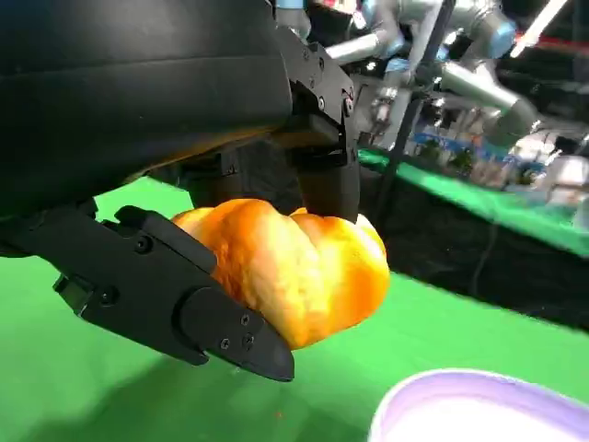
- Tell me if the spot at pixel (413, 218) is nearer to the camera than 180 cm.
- Yes
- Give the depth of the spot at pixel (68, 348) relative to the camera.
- 17.8 cm.
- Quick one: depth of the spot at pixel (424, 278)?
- Looks like 77.6 cm.
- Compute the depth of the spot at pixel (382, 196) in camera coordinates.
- The camera is 76.1 cm from the spot at pixel (382, 196).
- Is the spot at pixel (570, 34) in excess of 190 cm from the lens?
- Yes
